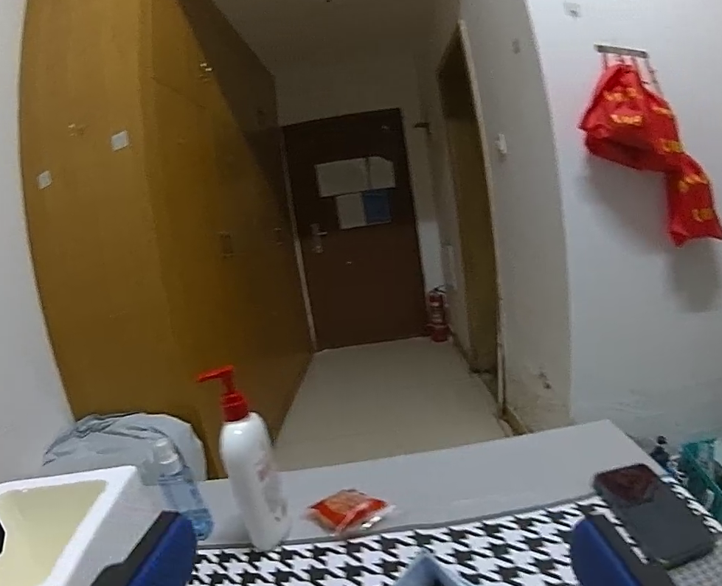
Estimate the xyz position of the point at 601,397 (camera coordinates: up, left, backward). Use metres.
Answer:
(-0.321, -0.804, -1.329)

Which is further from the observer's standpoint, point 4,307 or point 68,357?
point 68,357

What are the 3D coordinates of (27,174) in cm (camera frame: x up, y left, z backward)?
(54.3, 128.9, -137.9)

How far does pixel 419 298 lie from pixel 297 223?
1.258m

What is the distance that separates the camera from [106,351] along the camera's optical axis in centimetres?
148.0

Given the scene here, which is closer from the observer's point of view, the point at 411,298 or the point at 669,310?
the point at 669,310

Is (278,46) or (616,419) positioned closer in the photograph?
(616,419)

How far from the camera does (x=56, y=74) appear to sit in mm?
1320

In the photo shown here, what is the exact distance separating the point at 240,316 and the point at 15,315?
1104 mm

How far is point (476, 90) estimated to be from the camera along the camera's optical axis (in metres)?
1.951

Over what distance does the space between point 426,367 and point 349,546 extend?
2855 mm

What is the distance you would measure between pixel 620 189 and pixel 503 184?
642 mm

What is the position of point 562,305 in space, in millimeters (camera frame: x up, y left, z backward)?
(-21, -647, -1364)

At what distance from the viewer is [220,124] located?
2202 mm

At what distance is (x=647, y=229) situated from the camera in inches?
48.84

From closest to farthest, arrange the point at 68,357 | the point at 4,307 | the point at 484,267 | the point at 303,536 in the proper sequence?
the point at 303,536
the point at 4,307
the point at 68,357
the point at 484,267

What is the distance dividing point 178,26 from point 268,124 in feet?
5.790

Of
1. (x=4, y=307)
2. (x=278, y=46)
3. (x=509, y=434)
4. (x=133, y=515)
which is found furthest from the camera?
(x=278, y=46)

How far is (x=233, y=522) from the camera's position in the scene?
0.481m

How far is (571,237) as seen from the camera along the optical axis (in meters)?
1.262

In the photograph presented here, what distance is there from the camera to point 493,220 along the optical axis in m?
2.089

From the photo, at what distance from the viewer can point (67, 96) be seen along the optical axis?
1.335m

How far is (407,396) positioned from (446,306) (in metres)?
1.293
